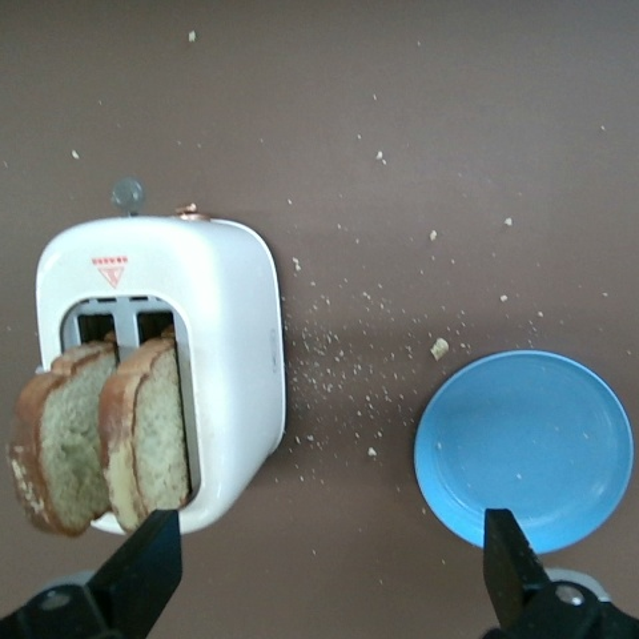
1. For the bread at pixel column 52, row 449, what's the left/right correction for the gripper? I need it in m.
0.166m left
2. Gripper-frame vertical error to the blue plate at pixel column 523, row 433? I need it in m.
0.068m down
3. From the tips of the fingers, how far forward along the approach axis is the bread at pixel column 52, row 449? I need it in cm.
12.1cm
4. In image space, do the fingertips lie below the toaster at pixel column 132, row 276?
yes
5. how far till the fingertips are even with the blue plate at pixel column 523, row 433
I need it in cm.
31.9cm
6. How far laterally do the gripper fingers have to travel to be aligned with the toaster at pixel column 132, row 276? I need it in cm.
14.0cm left
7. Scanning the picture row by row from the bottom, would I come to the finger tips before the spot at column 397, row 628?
no
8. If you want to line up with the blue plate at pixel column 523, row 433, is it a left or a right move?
right
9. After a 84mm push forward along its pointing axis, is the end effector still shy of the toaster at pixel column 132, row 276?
yes
